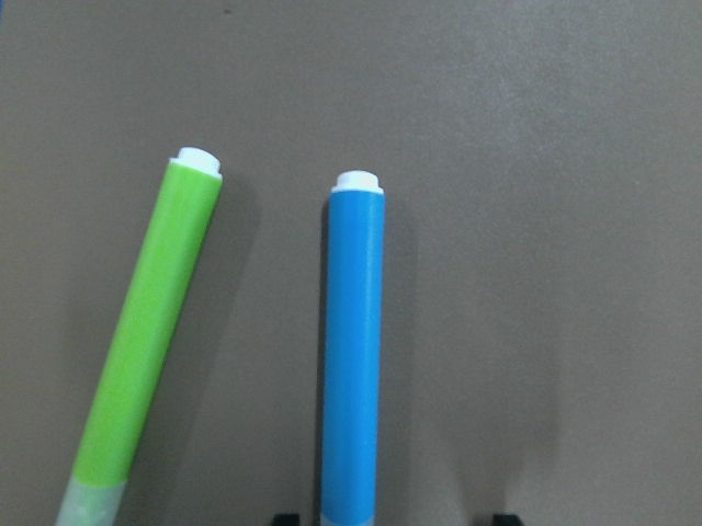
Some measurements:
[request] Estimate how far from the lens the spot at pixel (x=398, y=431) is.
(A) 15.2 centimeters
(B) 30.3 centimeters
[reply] (A)
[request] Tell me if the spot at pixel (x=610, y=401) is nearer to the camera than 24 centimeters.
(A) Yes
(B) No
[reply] (A)
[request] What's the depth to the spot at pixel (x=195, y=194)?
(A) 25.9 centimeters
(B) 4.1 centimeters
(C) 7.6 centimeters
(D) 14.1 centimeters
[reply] (D)
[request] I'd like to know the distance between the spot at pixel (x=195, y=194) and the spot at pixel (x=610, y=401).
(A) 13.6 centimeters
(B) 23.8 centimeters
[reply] (A)
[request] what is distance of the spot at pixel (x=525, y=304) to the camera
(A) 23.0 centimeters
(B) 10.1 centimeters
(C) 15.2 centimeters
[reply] (C)
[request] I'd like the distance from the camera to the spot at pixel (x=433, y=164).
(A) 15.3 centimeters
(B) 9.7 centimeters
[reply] (A)
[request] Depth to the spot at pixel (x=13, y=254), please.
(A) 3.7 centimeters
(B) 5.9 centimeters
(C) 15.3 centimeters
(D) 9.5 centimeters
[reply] (C)
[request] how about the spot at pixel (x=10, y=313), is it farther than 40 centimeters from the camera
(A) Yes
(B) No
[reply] (B)
